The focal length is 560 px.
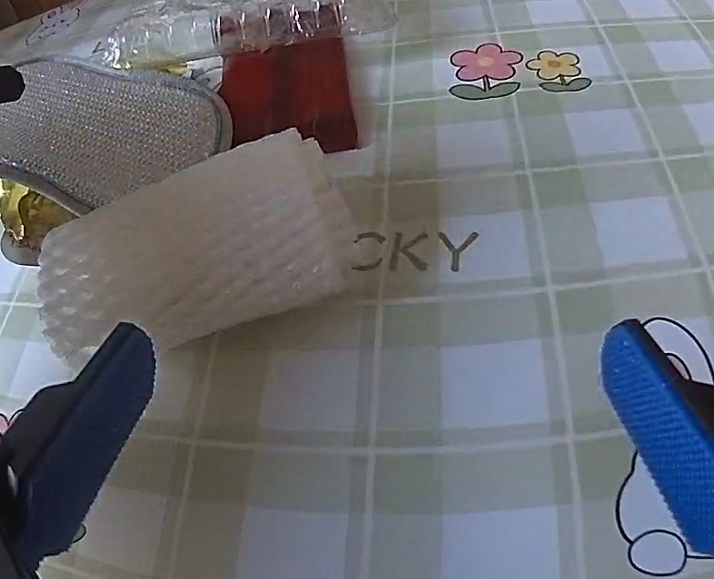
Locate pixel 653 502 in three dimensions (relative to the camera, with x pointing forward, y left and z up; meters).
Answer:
(0.153, -0.092, -0.073)

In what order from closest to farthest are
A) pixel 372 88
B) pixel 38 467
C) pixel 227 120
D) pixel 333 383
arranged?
1. pixel 38 467
2. pixel 333 383
3. pixel 227 120
4. pixel 372 88

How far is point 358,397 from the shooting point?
20.0 centimetres

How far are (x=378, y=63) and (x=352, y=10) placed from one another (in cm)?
4.6

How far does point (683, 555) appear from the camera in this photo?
0.140 m

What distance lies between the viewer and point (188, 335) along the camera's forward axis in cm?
20.3

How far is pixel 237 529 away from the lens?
17.9 centimetres

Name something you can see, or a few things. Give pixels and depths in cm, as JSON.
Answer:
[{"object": "tabletop", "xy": [698, 155], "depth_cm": 22.4}]

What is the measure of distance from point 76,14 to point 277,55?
35.7cm

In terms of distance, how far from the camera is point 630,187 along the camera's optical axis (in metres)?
0.223

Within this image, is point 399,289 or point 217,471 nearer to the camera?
point 217,471

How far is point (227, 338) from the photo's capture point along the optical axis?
0.225 metres

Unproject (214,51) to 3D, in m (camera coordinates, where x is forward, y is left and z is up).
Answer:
(0.313, 0.089, 0.143)

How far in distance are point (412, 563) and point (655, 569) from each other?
76 mm

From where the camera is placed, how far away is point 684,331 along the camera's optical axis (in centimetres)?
18.2

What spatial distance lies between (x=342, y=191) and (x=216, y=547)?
166mm

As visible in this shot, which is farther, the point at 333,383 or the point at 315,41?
the point at 315,41

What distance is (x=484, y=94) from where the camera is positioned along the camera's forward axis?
27.9cm
